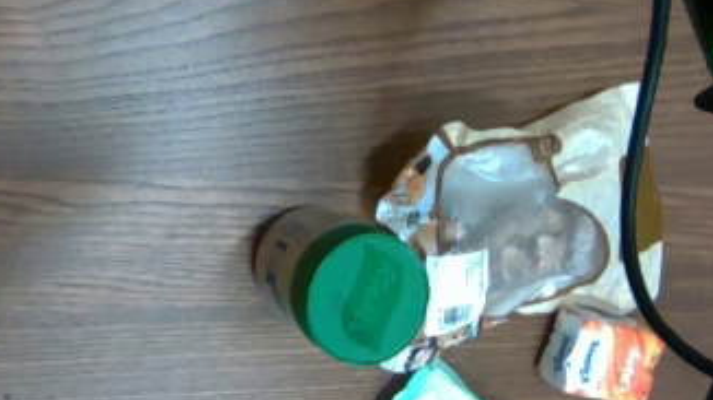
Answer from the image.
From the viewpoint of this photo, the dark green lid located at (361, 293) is 0.34 m away.
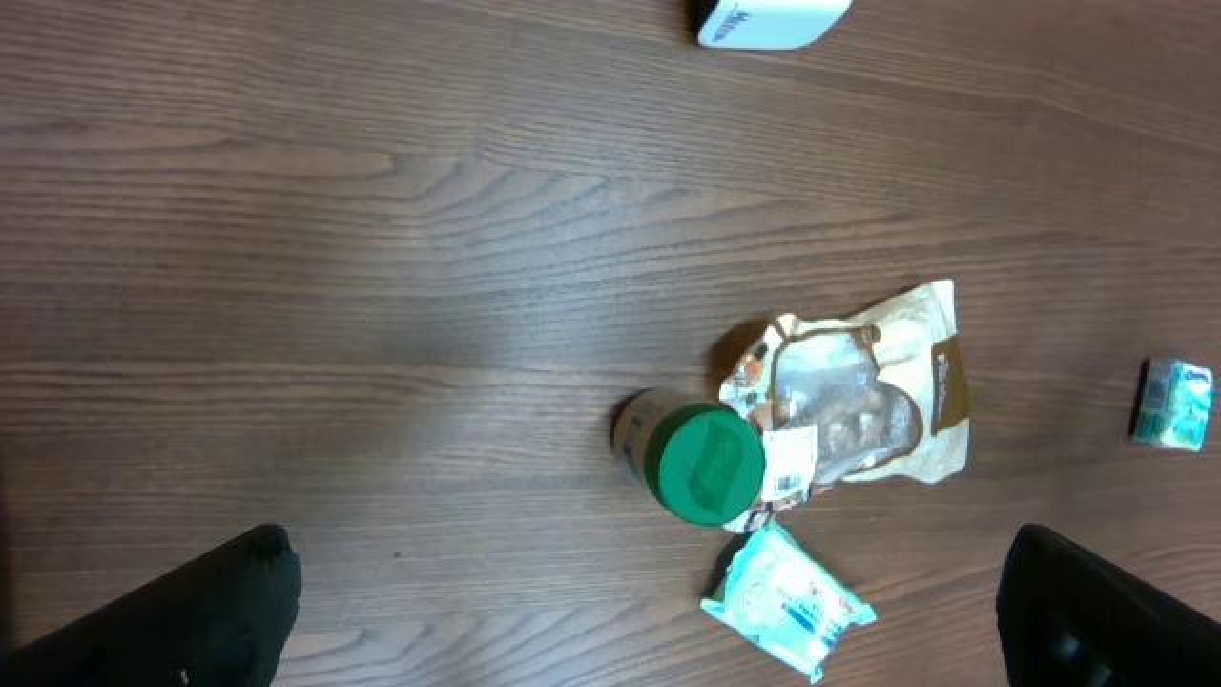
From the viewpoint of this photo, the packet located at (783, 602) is 0.43 m away.
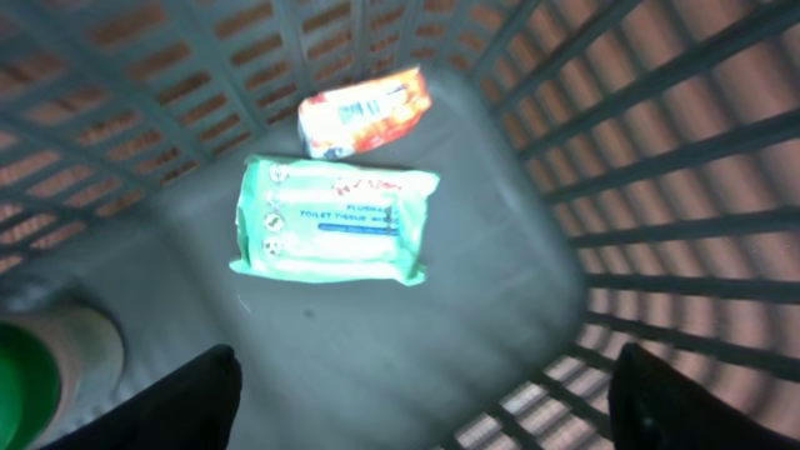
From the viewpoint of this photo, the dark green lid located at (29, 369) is 0.18 m away.
